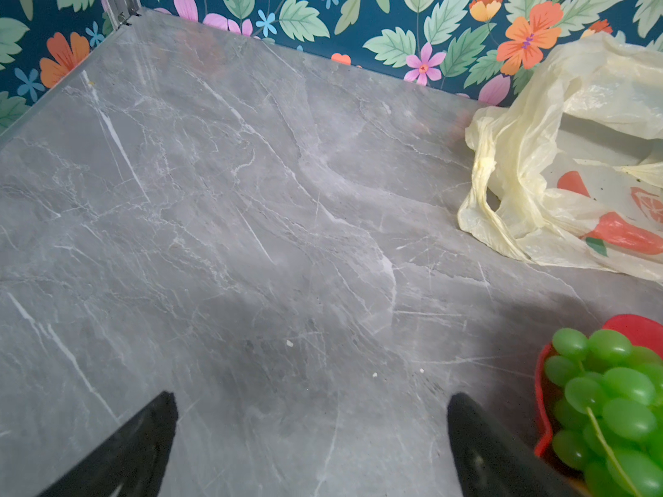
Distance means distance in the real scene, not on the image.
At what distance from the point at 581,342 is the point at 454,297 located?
9.0cm

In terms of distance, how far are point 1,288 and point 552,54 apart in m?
0.53

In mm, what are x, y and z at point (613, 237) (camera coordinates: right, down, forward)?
(255, -9, 267)

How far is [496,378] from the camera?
241mm

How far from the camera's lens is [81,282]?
0.21 m

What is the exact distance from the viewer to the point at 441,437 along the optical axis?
0.690ft

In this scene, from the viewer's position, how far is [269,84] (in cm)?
37.1

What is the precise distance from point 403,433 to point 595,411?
0.385 ft

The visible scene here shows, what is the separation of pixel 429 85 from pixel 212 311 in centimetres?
46.9

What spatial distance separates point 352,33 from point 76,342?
488 millimetres

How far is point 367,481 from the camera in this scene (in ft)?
0.62

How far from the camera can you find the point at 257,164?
299 mm

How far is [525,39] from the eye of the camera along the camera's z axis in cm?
41.5

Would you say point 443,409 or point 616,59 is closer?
point 443,409

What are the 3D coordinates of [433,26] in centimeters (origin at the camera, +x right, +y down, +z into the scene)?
(14.7, -30.1, 41.3)

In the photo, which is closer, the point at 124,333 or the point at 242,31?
the point at 124,333

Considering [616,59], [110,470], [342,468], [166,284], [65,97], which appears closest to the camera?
[110,470]

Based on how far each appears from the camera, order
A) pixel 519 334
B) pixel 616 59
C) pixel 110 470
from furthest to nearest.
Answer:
pixel 616 59 → pixel 519 334 → pixel 110 470

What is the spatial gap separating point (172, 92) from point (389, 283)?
329 millimetres

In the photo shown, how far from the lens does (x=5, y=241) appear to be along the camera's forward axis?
0.680 feet

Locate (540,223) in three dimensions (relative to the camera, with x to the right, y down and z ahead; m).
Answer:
(0.195, -0.022, 0.273)

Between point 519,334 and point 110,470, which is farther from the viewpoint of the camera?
point 519,334

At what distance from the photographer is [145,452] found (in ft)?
0.24
